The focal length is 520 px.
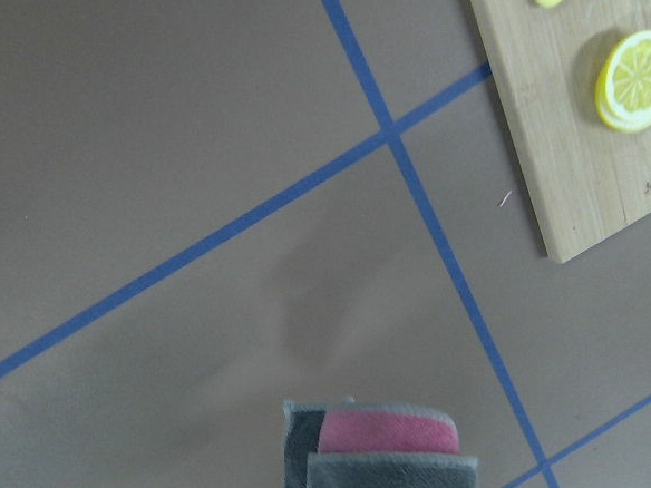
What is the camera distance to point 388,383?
0.442 meters

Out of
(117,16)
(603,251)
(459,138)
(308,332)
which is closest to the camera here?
(117,16)

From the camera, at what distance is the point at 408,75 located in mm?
353

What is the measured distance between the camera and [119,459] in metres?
0.404

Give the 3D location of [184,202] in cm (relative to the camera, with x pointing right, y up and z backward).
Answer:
(-9.4, 2.8, -34.6)

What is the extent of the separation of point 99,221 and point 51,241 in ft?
0.108

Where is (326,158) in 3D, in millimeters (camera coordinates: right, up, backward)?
(0, 59, -359)

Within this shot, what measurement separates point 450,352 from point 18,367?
33.5 centimetres

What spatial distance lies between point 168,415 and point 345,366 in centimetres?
14.4

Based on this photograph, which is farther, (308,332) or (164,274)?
(308,332)

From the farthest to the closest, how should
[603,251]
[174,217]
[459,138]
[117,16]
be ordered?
[603,251]
[459,138]
[174,217]
[117,16]

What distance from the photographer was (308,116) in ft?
1.135

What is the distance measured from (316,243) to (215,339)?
10.5 cm

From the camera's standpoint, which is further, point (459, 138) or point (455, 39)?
point (459, 138)

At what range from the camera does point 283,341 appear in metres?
0.403

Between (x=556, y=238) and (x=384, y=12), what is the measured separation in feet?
0.721

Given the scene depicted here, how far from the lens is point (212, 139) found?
1.104 ft

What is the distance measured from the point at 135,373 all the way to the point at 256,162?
0.181 m

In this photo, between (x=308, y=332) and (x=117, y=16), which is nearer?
(x=117, y=16)

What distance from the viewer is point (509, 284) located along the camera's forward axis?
1.433 feet

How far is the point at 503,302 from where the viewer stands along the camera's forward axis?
0.442 metres

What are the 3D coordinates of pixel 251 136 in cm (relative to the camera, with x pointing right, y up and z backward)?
(-4.9, 7.1, -34.2)

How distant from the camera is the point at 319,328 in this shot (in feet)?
1.334
